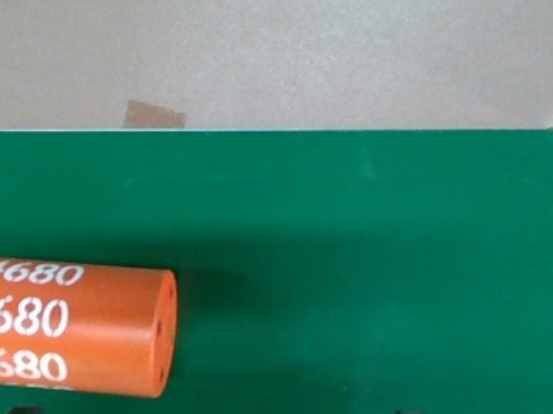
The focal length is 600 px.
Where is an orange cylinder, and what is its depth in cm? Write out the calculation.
Pixel: (17, 322)
Endpoints: (39, 386), (49, 263)
Size in the image = √((49 − 39)² + (386 − 263)²) = 123 px
True size ≈ 4.0 cm
Distance from the camera = focal length × true size ÷ size in the image = 600 × 4.0 ÷ 123 = 19.5 cm
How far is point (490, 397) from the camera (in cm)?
23.0
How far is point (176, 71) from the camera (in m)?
0.289
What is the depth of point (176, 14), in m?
0.286
